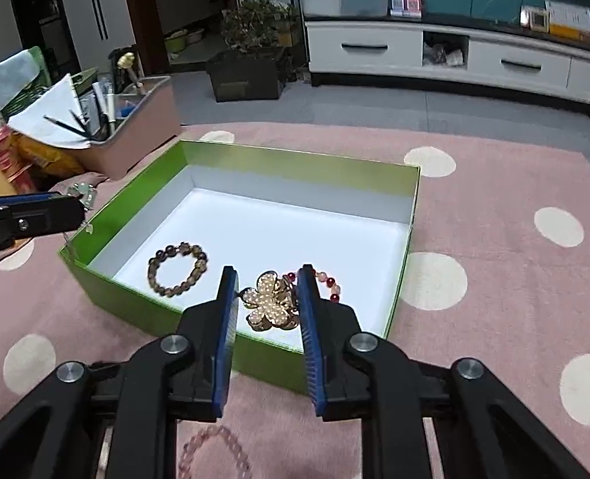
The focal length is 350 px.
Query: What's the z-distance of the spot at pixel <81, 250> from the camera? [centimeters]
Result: 28.9
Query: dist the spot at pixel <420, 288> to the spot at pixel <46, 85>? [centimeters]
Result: 77.0
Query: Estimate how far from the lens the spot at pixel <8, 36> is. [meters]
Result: 2.273
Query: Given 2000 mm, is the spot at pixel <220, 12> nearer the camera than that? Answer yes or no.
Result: No
